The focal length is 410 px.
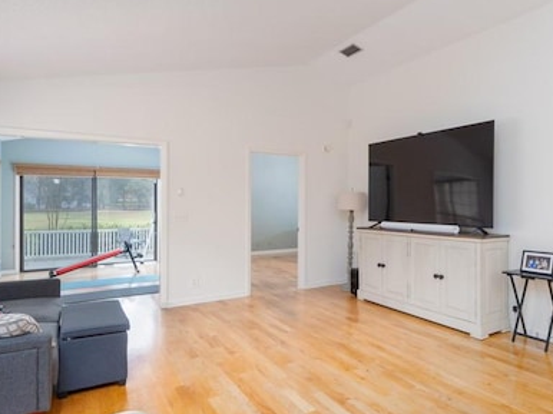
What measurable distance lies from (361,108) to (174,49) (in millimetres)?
2986

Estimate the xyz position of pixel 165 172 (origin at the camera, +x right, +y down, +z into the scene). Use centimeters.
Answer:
(-130, -42, 525)

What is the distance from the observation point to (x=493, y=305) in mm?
3721

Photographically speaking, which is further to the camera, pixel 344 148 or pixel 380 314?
pixel 344 148

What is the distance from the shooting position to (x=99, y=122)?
500cm

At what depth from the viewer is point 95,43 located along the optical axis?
12.3ft

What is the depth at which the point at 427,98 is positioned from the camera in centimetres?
492

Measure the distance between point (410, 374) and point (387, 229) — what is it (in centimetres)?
225

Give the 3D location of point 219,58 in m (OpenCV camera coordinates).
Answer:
(-0.61, -1.71, 4.84)

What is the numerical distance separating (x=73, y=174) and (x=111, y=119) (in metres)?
4.10

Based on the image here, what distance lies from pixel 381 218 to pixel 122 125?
3.34 metres

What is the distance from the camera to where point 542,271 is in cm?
338

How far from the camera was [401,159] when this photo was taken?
488 centimetres

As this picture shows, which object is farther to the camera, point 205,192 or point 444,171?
point 205,192

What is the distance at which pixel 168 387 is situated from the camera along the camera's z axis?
9.93 ft

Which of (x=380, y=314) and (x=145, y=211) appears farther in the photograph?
(x=145, y=211)

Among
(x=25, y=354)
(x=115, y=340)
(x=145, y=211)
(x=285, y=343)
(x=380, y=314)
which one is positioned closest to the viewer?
(x=25, y=354)

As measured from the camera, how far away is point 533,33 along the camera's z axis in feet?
11.9

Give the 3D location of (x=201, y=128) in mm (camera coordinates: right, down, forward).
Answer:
(-916, -1010, 5440)

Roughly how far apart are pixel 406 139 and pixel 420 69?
1.01 m

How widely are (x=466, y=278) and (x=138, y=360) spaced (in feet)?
9.84

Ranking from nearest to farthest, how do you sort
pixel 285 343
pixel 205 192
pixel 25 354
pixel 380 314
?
pixel 25 354 → pixel 285 343 → pixel 380 314 → pixel 205 192

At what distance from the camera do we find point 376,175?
537cm
